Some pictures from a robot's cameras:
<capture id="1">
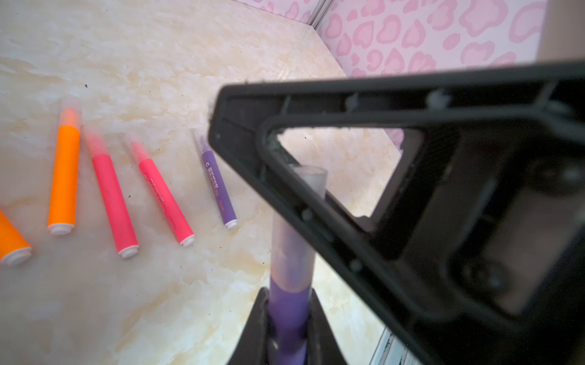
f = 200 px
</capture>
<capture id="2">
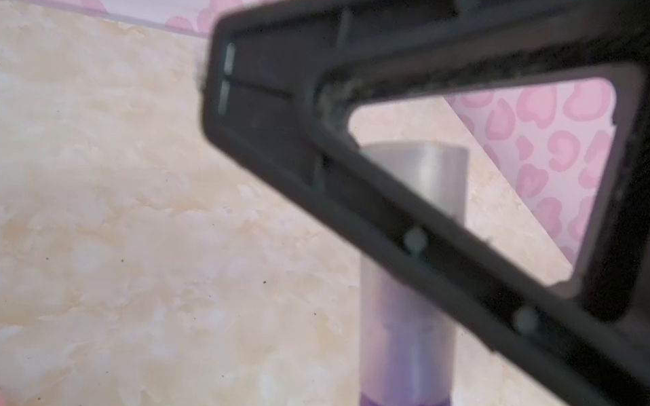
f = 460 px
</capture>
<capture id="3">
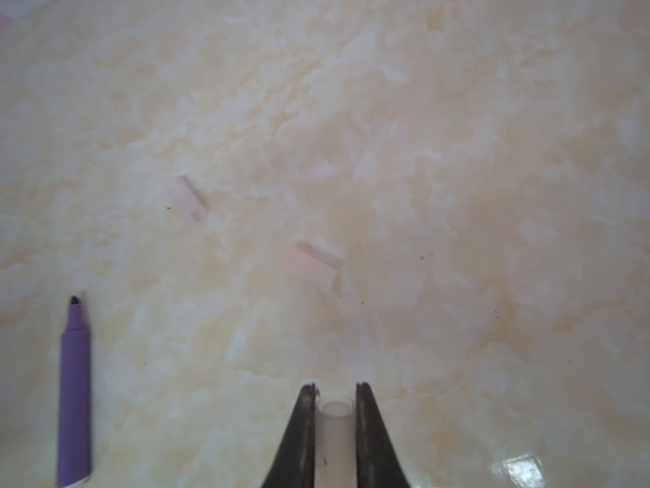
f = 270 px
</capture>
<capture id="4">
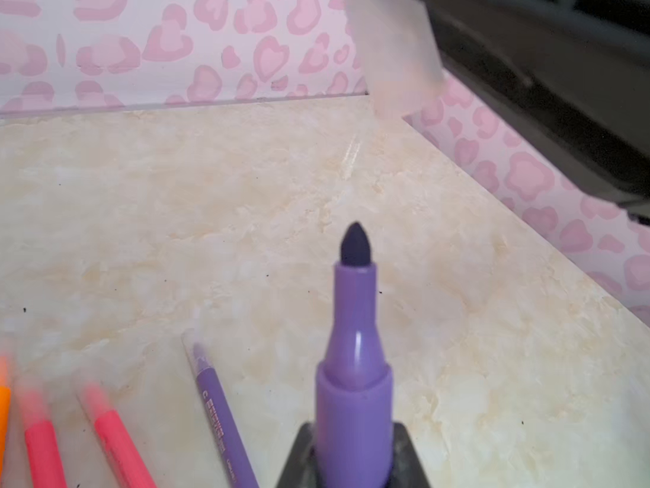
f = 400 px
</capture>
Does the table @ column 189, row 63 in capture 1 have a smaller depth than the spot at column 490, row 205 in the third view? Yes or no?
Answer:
no
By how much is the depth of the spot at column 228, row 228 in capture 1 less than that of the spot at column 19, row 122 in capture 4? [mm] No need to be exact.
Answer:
216
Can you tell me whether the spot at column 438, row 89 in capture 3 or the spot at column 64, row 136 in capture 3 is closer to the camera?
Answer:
spot at column 438, row 89 in capture 3
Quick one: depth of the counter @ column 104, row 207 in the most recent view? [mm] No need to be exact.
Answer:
423
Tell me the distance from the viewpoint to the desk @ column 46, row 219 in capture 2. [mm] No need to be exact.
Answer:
333
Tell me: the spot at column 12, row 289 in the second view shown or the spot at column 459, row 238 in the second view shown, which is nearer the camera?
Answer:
spot at column 459, row 238 in the second view shown
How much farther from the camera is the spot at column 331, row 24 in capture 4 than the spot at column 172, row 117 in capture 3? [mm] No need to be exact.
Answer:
464
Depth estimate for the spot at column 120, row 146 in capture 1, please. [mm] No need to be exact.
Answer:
229
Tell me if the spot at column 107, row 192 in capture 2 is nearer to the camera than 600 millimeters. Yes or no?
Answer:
yes
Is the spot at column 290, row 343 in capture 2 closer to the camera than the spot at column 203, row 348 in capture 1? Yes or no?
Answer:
no
